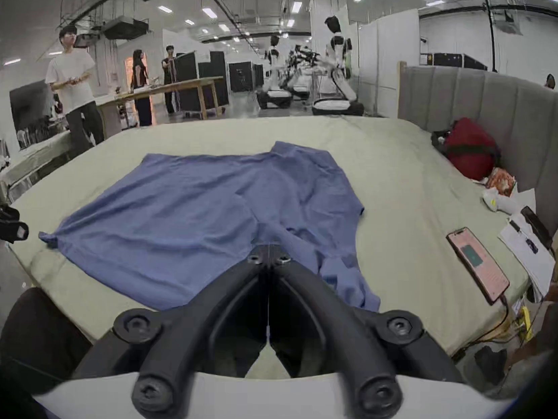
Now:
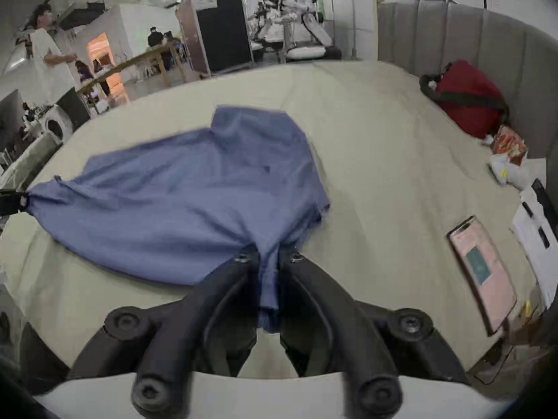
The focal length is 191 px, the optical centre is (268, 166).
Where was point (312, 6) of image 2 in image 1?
[341, 62]
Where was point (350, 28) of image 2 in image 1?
[374, 84]
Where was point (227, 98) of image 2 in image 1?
[273, 137]
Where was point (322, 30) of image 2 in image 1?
[348, 85]
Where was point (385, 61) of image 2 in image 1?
[404, 119]
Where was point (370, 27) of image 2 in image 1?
[392, 84]
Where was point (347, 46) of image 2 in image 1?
[369, 102]
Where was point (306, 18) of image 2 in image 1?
[334, 73]
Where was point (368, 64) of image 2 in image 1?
[389, 121]
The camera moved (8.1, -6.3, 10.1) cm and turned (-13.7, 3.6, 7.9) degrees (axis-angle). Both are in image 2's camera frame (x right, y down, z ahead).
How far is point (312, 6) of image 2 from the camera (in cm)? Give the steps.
Match in image 1: (341, 62)
Lens distortion: too large to triangulate
Depth ≈ 162.8 cm
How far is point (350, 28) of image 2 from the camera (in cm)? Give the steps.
Match in image 1: (374, 84)
Lens distortion: too large to triangulate
Depth ≈ 242.4 cm
